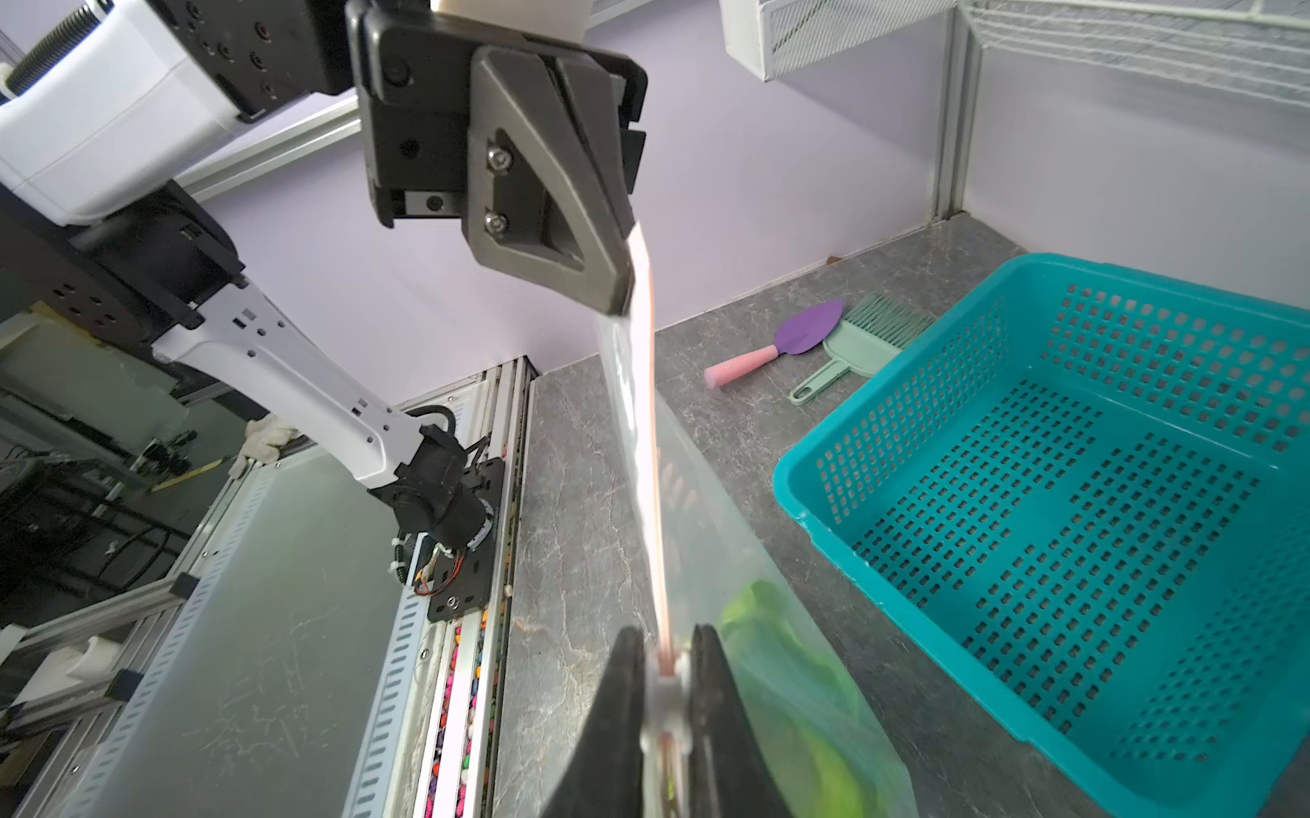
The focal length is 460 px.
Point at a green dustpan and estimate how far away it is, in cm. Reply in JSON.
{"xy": [880, 328], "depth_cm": 57.9}
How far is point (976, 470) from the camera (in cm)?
42.2
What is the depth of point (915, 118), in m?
0.632
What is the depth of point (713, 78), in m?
0.574
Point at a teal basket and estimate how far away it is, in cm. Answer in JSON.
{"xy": [1053, 489], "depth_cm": 39.0}
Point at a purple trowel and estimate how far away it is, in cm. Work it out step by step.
Position in the image: (807, 328)
Edge pixels: (712, 387), (843, 307)
Span in pixels = sqrt((843 - 712)^2 + (387 - 307)^2) = 153 px
Actual span: about 20.8 cm
Depth = focal length * actual span / span in pixels = 460 * 20.8 / 153 = 62.5 cm
